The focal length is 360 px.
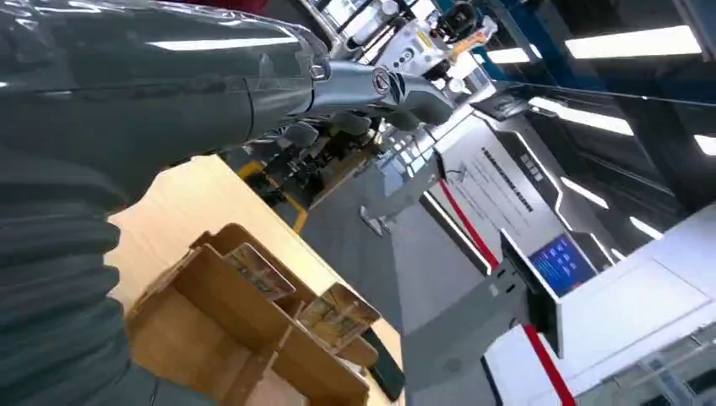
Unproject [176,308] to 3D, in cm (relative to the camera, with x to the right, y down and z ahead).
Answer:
(-15.6, 8.6, 29.8)

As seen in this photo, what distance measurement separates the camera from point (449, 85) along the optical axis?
211.0 cm

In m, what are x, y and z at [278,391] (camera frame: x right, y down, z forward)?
(-0.077, 0.167, 0.322)

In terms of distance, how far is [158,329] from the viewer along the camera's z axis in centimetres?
28.0

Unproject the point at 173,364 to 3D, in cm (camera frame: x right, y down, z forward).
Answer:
(-14.6, 12.3, 27.5)

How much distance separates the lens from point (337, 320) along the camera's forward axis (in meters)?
0.331

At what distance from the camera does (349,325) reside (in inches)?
13.06

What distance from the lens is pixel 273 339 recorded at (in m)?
0.313

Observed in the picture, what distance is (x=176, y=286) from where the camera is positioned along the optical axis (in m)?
0.304

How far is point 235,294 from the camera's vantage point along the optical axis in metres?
0.299

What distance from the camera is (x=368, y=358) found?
35.6 centimetres

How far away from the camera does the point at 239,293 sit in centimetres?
29.8
